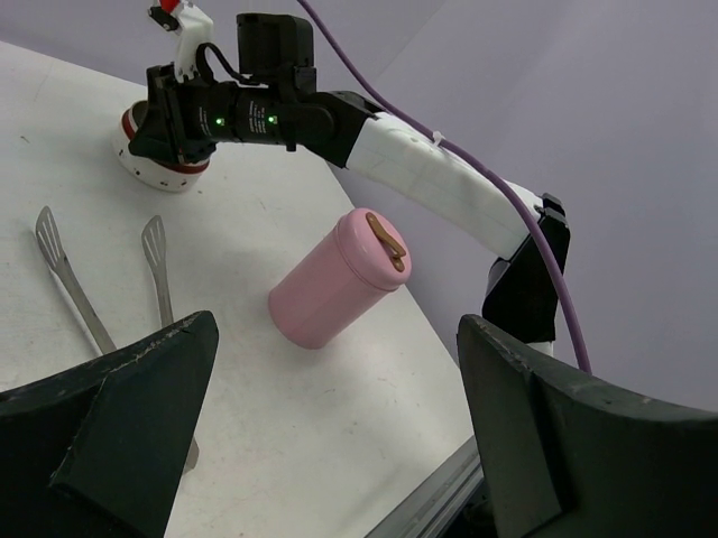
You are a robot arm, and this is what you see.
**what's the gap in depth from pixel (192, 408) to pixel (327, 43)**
26.4 in

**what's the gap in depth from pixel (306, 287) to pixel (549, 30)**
8.9 in

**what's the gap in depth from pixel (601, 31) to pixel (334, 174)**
11.8 in

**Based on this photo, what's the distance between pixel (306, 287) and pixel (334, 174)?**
21.2 in

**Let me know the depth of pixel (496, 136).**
31.9 in

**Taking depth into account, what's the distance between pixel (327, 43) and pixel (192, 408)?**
32.1 in

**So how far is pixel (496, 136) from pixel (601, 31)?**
8.7 in

